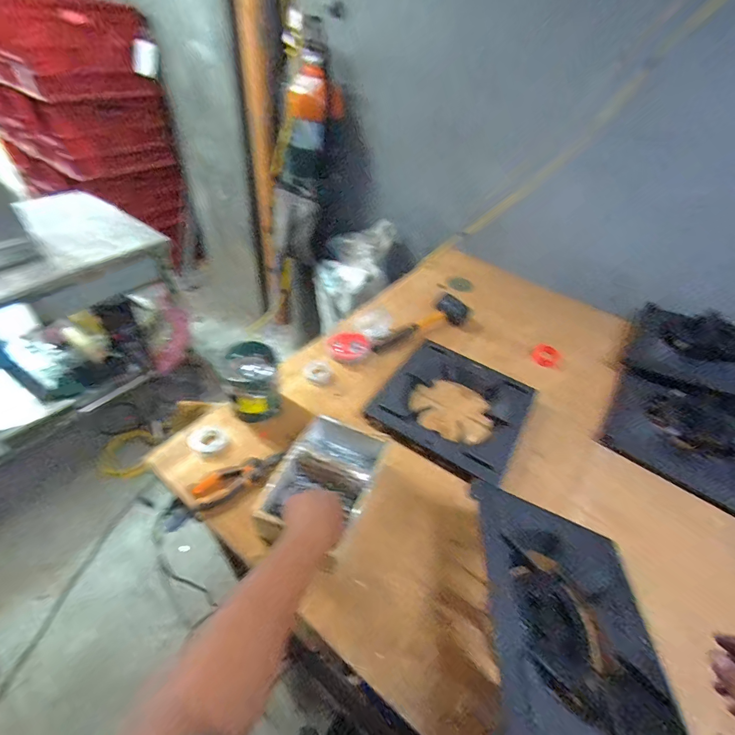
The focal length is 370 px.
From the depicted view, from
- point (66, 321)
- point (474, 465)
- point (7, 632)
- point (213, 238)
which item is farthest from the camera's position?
point (213, 238)

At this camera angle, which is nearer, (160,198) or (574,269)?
(574,269)

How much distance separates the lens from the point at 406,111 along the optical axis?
4.187 feet

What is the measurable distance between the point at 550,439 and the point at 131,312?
5.765ft

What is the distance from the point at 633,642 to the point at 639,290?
38.86 inches

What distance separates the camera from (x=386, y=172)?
1447 mm

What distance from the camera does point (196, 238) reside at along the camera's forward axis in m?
2.39

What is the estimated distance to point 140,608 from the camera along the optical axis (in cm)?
120.2

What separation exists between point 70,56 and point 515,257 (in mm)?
2228

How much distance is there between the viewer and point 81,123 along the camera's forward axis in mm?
1861

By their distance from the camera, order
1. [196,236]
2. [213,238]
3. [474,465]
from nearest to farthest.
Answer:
[474,465], [213,238], [196,236]

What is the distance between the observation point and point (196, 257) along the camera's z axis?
97.57 inches

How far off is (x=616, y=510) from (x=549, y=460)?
15.1 cm

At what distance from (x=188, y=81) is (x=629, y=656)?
2.30m

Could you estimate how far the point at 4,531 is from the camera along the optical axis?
1282 mm

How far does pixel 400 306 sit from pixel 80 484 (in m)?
1.45

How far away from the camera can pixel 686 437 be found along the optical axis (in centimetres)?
86.2

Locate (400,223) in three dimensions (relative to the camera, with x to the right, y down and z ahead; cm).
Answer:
(13.7, -59.0, 152.9)

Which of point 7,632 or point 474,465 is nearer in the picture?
point 474,465

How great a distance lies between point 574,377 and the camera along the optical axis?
1.02 m

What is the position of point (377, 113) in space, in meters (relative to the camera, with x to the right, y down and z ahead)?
(0.038, -0.931, 1.361)

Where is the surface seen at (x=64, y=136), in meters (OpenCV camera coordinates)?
(-1.512, -1.154, 1.859)

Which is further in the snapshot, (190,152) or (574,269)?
(190,152)
